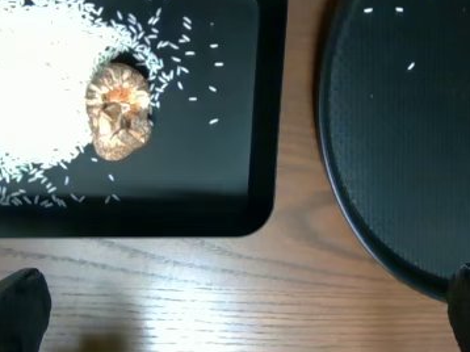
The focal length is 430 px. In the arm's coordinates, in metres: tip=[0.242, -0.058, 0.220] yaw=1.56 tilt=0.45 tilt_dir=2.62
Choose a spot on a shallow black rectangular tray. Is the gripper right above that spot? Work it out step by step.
Shallow black rectangular tray: at (196, 183)
Where the gripper would land: (178, 161)
Gap right in the image ≈ 0.014 m
Gap up in the image ≈ -0.017 m
Image right, in the arm's axes = (cos(yaw), sin(yaw)) = (cos(1.56), sin(1.56)) = (0.011, 1.000)
Image up, in the arm's axes = (-sin(yaw), cos(yaw)) = (-1.000, 0.011)
Move = gap right × image right + gap up × image up = 0.014 × (0.011, 1.000) + (-0.017) × (-1.000, 0.011) = (0.017, 0.014) m
Goal = tip + move = (0.242, -0.058) + (0.017, 0.014) = (0.259, -0.044) m
Length of the move = √(0.017² + 0.014²) = 0.022 m
Lined up (within 0.02 m)? 0.022 ≥ 0.02, so no
